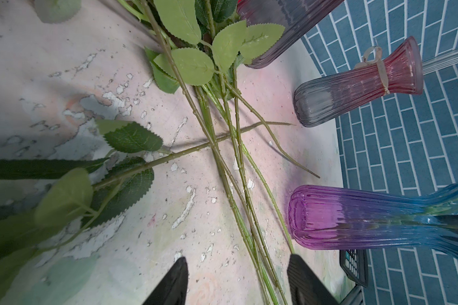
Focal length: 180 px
> Is the vase located at (329, 95) a place that the stem located at (235, 90) reaches by moving closer to the camera or farther from the camera?
Farther
> Horizontally in the image, which side of the vase located at (329, 95) is the gripper on?
Left
> Going by the photo, to move the vase located at (329, 95) to where the stem located at (235, 90) is, would you go right or left?
Left
